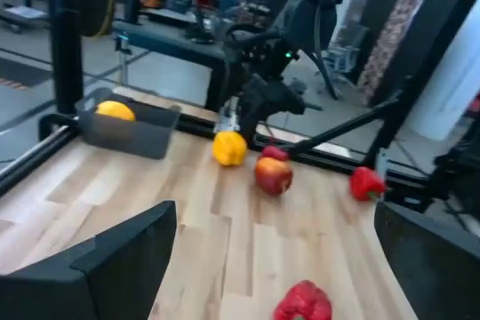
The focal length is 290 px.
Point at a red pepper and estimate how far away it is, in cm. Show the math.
Location: (305, 305)
Opposite edges: (283, 300), (329, 300)
Span in the image = 329 − 283 = 46 px
Physical span ≈ 6.3 cm
Distance = focal length × physical span ÷ span in the image = 290 × 6.3 ÷ 46 = 39.7 cm
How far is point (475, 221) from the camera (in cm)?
264.9
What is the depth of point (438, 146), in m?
4.072
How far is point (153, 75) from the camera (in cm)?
338.2
